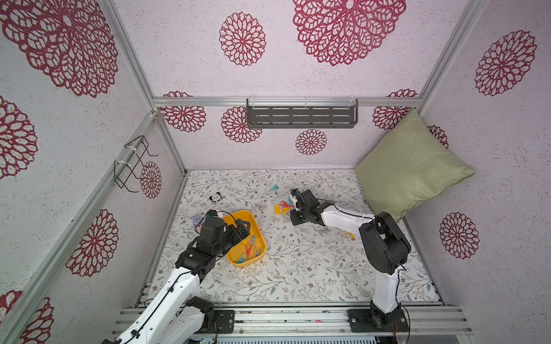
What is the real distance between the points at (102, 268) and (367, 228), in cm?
82.8
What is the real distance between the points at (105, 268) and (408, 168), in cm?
117.9
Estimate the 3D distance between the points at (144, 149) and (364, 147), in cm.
106.6
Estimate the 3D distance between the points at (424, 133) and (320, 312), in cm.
84.5
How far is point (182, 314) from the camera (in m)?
0.609
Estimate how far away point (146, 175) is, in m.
0.938
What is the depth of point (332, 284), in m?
0.843
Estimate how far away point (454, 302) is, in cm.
81.1
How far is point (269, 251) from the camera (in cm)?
93.2
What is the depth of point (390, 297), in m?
0.605
